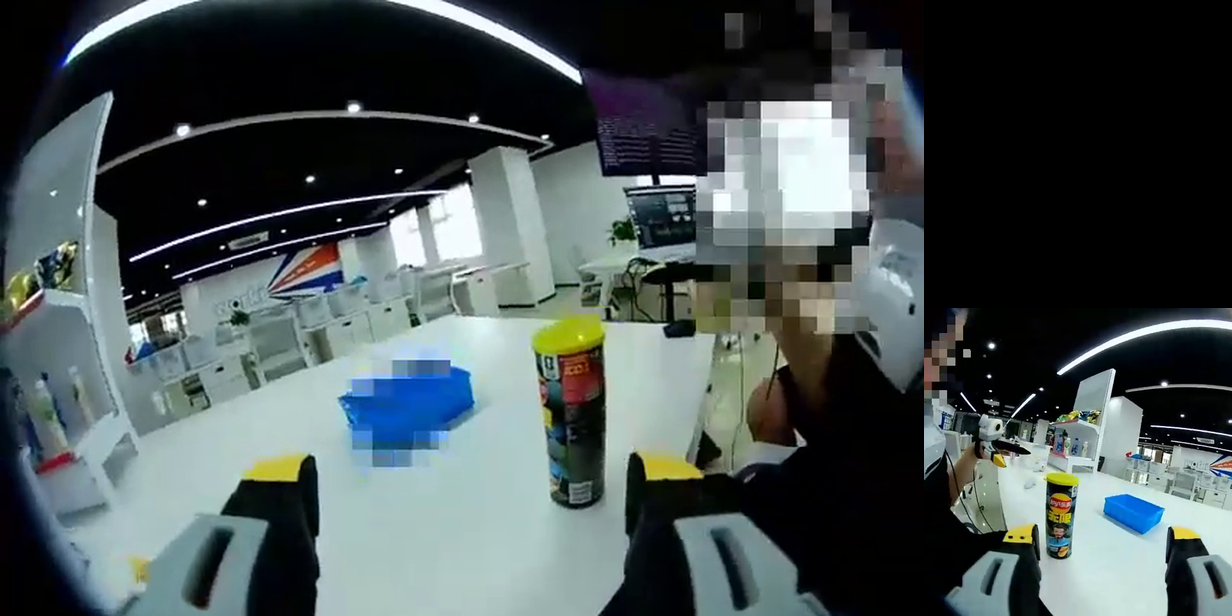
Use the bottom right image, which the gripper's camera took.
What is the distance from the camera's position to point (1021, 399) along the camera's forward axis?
203.83 inches

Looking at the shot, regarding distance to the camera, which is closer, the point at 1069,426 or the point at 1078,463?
the point at 1078,463

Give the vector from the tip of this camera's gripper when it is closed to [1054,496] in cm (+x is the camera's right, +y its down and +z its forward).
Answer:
(-8.3, 1.0, 13.2)

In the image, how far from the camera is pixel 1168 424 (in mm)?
4372

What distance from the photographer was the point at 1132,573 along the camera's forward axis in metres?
0.221

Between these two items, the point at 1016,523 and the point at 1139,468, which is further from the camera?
the point at 1139,468

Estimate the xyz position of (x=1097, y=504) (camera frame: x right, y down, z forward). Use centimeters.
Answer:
(9.6, 22.0, 66.6)

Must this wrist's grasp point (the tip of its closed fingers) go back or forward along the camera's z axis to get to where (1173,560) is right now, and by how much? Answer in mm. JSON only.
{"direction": "back", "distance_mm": 74}

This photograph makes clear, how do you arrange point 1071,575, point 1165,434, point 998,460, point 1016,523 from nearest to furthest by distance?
point 1071,575
point 998,460
point 1016,523
point 1165,434

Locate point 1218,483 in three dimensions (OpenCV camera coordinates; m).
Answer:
(2.264, 0.370, 1.291)

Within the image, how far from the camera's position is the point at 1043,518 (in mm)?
457

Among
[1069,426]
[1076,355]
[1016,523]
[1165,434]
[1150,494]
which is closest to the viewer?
[1016,523]

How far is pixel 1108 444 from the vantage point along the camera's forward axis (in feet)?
10.648

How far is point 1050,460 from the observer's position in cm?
162.4

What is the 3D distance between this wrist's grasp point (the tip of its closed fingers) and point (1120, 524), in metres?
0.428

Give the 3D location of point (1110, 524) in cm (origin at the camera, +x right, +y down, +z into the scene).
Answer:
(12.0, 24.5, 47.5)

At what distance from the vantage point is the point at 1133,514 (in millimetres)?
444

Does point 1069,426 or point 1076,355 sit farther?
point 1076,355

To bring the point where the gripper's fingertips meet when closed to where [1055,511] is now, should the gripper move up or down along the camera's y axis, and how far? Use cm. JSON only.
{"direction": "down", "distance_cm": 4.2}

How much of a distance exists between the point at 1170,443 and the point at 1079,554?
691.0 centimetres

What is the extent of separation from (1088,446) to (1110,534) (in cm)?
123.4

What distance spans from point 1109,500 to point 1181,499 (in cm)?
74.3

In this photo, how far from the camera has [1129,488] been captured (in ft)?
3.558

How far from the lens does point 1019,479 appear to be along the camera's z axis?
0.852m

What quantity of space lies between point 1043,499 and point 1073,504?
0.408 metres

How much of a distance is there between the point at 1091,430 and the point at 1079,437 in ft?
0.736

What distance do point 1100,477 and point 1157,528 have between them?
3.103 feet
